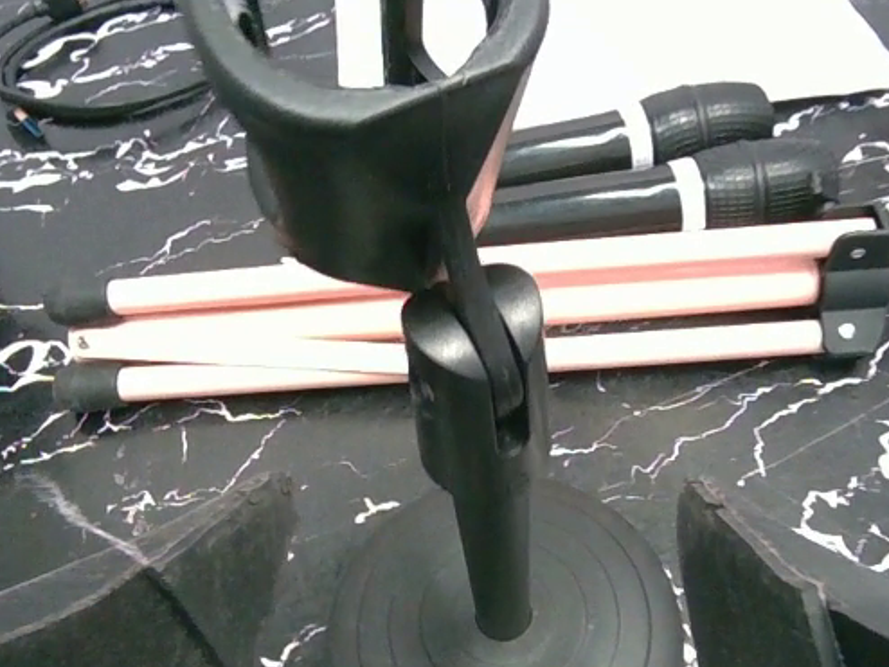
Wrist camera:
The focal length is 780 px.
Q: Splitting the image with a vertical line between the black clip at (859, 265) and the black microphone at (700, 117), is the black microphone in the left or right part?
A: left
Q: If the robot pushed the black microphone sideways toward the black clip, would it push to the right or left, as seen by the camera?
A: right
Q: After applying np.flipud to the image, which would appear lower, the black microphone or the black clip?
A: the black microphone
